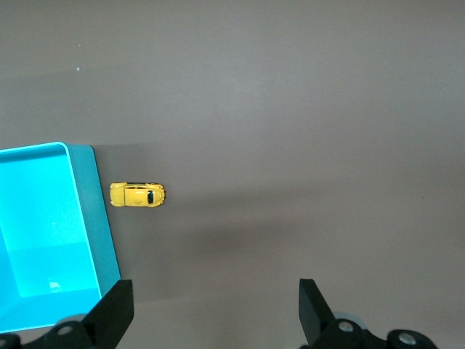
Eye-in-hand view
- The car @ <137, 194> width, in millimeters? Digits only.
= 45
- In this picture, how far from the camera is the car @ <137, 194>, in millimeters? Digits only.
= 537
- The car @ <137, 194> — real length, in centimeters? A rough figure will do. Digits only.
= 11
